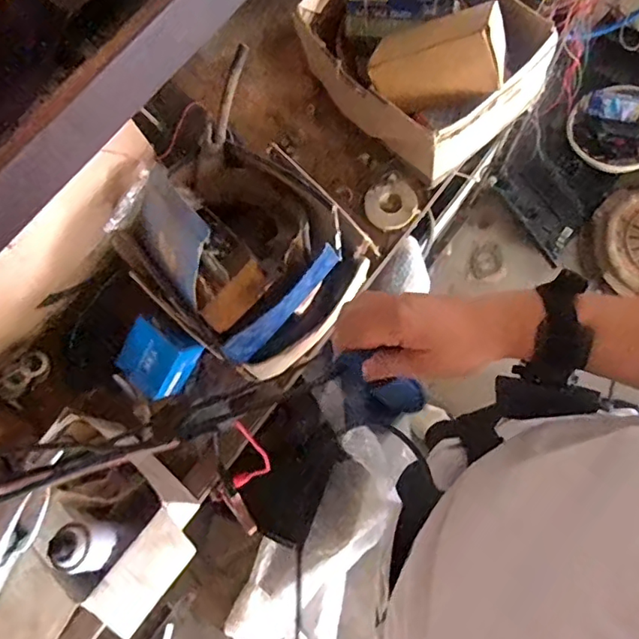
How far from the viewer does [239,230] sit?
75.1cm

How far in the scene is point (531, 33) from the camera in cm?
73.6

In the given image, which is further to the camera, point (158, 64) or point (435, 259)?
point (435, 259)

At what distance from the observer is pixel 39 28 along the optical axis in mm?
273

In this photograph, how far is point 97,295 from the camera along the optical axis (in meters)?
0.88

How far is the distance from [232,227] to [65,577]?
0.46 meters

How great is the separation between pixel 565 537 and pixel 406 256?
903 mm

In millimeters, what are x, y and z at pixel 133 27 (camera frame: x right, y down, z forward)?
(-91, -143, 259)

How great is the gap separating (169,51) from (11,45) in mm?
80

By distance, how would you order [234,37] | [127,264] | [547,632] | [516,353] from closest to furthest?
[547,632]
[516,353]
[127,264]
[234,37]

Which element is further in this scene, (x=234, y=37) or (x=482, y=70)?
(x=234, y=37)

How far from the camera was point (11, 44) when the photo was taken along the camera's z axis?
0.891 feet

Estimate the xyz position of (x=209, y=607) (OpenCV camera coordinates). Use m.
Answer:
(-0.186, 0.489, 1.004)

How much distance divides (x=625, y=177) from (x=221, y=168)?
3.593 ft

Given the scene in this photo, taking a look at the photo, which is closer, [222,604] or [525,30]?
[525,30]

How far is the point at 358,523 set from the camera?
3.309 ft

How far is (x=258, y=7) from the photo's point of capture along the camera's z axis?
3.188 feet

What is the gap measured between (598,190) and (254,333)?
1118mm

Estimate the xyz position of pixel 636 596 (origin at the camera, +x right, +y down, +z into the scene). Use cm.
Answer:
(11.8, 10.2, 20.6)

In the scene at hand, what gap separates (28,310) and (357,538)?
65.4 centimetres

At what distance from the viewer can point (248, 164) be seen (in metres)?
0.76

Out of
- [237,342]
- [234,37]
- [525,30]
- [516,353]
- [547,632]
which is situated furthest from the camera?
[234,37]

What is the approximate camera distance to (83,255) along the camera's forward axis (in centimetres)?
79.3
